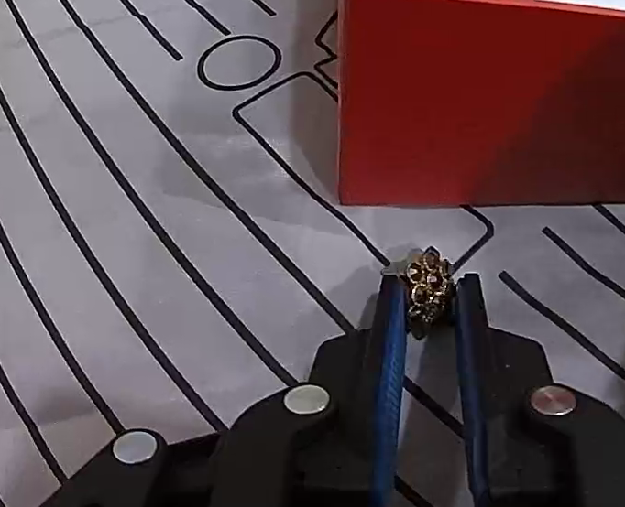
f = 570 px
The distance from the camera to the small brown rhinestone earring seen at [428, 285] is 0.128 m.
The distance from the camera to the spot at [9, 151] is 0.153 m.
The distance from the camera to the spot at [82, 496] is 0.069 m.
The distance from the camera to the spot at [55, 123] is 0.158 m.
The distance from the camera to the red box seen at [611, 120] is 0.110 m.
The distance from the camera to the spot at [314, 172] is 0.149 m.
